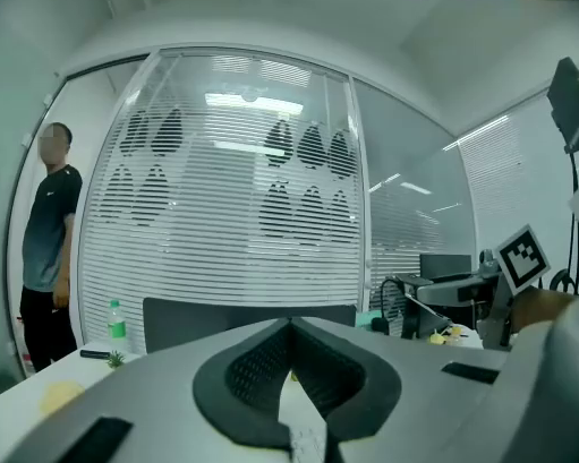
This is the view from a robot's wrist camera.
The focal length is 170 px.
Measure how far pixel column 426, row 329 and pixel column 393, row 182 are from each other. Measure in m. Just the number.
0.742
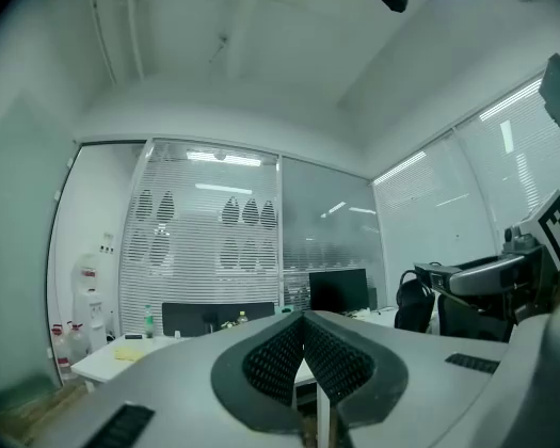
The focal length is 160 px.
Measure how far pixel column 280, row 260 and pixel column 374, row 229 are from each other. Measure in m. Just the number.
1.213
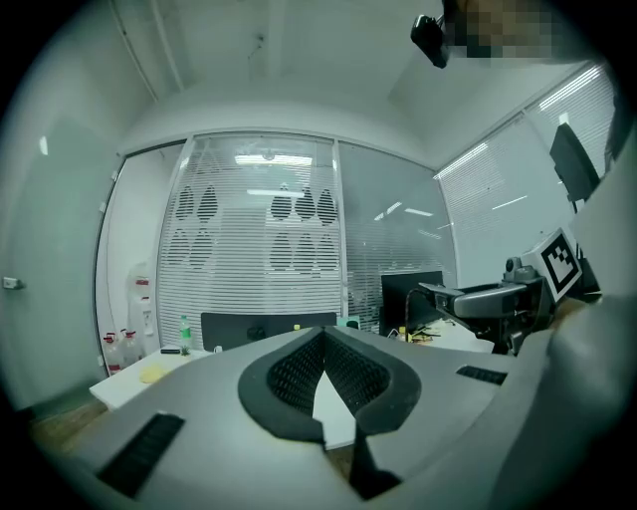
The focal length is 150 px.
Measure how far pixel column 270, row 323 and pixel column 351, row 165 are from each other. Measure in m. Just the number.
1.263
